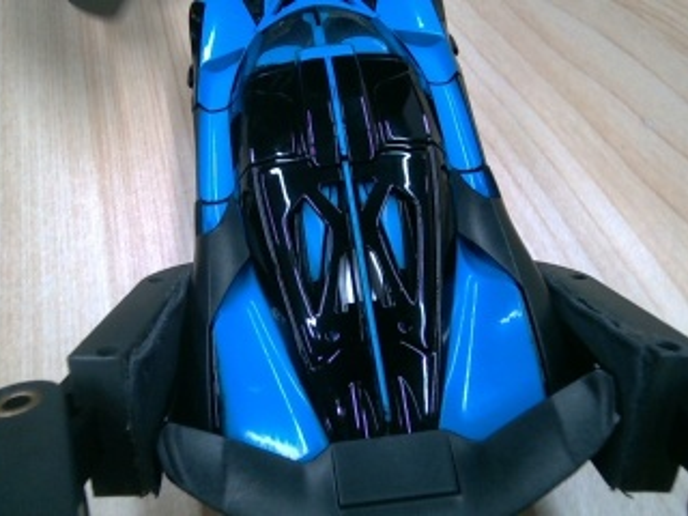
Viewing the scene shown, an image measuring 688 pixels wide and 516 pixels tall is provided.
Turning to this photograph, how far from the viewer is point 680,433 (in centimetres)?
6.4

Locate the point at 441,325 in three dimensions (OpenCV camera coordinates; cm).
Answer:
(1.5, 1.0, 7.3)

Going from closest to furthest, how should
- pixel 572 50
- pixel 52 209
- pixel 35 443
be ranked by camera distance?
pixel 35 443 → pixel 52 209 → pixel 572 50

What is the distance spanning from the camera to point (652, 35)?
0.500ft

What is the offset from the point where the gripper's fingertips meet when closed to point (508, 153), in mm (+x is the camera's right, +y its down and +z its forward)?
(43, -35, 19)

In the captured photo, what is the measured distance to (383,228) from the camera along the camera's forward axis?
7.7cm

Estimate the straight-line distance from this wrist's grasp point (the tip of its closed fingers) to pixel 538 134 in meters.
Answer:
0.070

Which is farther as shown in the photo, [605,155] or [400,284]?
[605,155]

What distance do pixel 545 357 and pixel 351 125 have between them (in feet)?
0.162

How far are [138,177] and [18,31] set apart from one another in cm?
8.1

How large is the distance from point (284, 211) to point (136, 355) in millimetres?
32

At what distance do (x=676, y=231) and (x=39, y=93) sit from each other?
0.185m

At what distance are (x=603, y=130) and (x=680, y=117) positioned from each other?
0.023 m

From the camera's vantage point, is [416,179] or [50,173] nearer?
[416,179]

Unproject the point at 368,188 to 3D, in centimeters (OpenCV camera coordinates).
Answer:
(0.4, -1.2, 7.9)

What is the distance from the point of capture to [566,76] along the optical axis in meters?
0.145

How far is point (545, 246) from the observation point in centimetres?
12.0

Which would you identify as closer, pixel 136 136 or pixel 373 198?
pixel 373 198

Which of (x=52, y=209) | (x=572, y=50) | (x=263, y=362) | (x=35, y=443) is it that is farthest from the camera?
(x=572, y=50)

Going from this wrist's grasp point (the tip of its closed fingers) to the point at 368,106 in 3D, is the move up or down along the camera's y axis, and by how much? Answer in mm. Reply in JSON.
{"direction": "up", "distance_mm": 34}

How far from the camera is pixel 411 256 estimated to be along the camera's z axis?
2.98 inches

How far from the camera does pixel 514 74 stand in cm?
14.5

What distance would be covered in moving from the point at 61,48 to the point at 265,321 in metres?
0.137

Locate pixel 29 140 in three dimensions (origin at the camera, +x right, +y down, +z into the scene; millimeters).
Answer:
(-93, -35, 132)

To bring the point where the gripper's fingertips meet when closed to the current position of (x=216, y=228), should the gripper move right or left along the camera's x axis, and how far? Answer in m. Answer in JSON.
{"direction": "left", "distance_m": 0.025}

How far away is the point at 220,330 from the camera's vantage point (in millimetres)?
73

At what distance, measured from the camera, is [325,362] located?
0.070m
